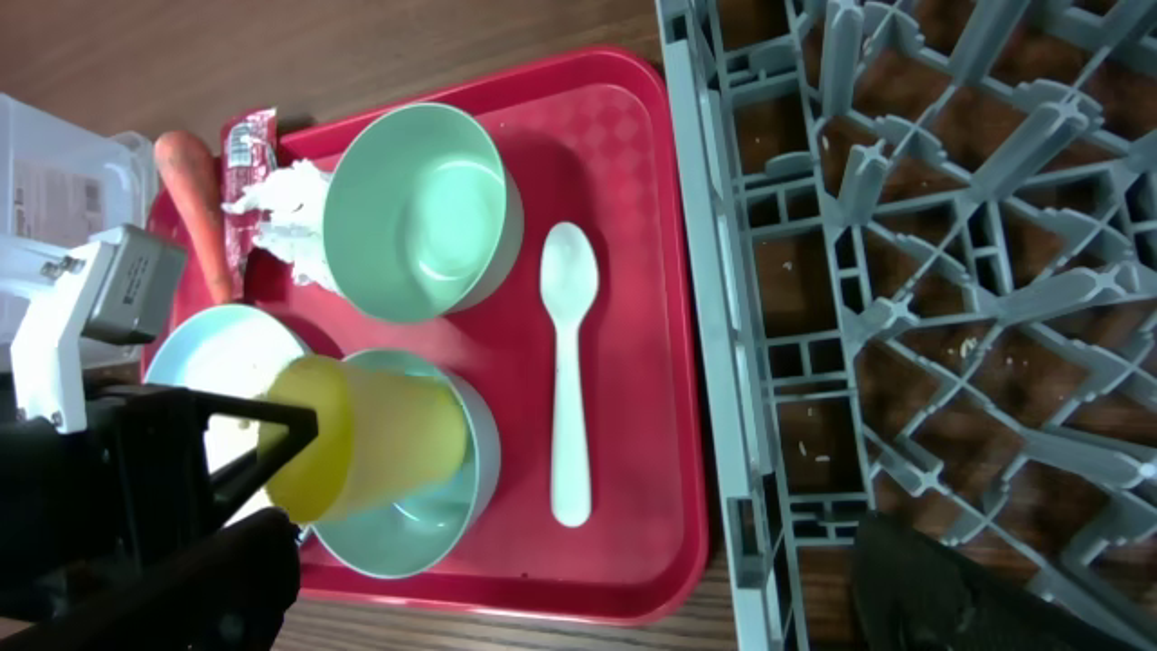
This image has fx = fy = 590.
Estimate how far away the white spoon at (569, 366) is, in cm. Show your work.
True size ≈ 16.0 cm
Edge pixels: (569, 223), (569, 525)
Size in the image = 525 - 223 = 302 px
Depth = focal length · true size / size in the image = 590 · 16.0 / 302 = 31.3 cm
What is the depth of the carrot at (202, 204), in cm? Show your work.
True size ≈ 9.7 cm
Edge pixels: (172, 132), (228, 267)
Size in the image = √((228 - 172)² + (267 - 132)²) = 146 px
Depth = focal length · true size / size in the image = 590 · 9.7 / 146 = 39.2 cm
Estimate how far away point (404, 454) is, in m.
0.275
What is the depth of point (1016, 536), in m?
0.242
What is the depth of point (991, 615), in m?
0.065
